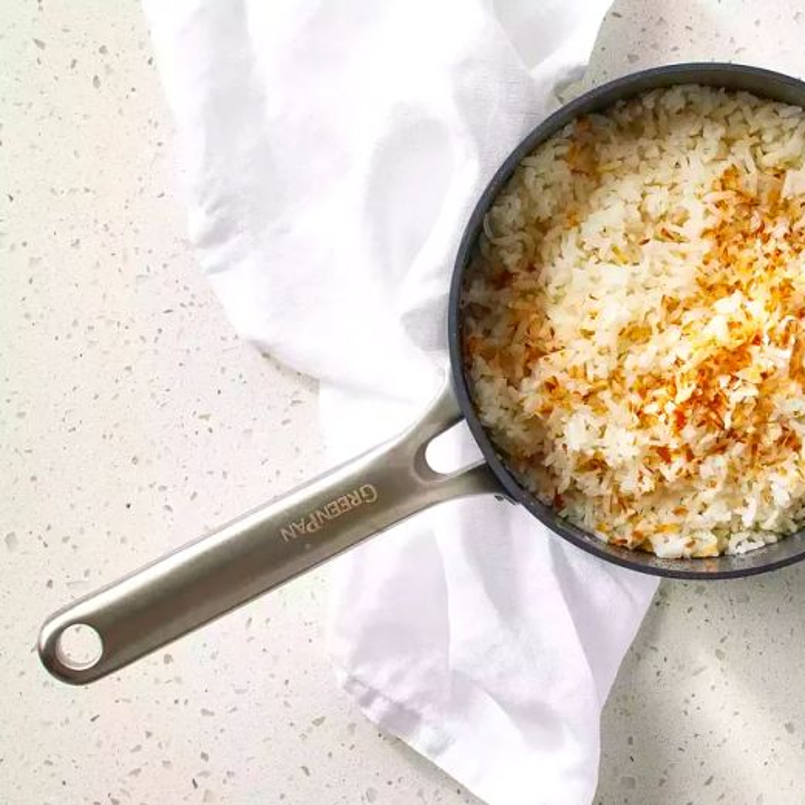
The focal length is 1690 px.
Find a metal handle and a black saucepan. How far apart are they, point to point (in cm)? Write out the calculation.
Metal handle: pixel (260, 547), depth ≈ 59.1 cm
Black saucepan: pixel (416, 484), depth ≈ 60.8 cm
Gap across the image ≈ 5.7 cm
Depth gap = 60.8 - 59.1 = 1.7 cm
Straight-line distance = √(gap across the image² + depth gap²) = √(5.7² + 1.7²) = 5.9 cm
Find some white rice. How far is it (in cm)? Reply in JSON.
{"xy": [696, 322], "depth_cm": 61.7}
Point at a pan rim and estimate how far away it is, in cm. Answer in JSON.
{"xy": [456, 345], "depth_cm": 61.4}
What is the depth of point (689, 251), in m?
0.618
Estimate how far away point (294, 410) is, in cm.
69.2
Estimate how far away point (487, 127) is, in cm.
64.9
